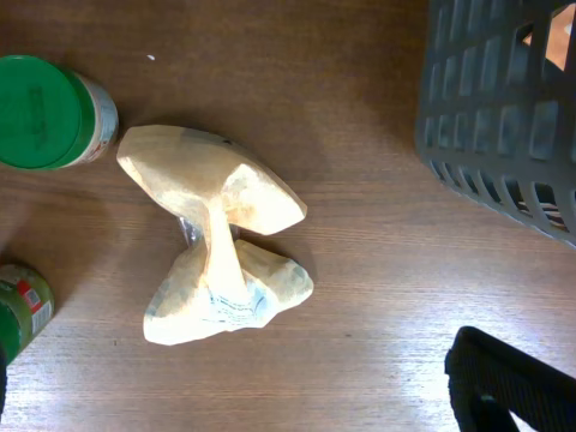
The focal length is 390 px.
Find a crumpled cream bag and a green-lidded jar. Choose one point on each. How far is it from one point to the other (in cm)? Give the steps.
Crumpled cream bag: pixel (217, 234), depth: about 25.6 cm
Green-lidded jar: pixel (37, 114), depth: about 22.7 cm
Offset in the image plane: about 12.6 cm
Depth offset = 25.6 - 22.7 = 2.9 cm
Total distance = sqrt(offset in the image plane^2 + depth offset^2) = sqrt(12.6^2 + 2.9^2) = 12.9 cm
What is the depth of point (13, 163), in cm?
23.2
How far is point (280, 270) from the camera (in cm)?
31.1
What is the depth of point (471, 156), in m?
0.218
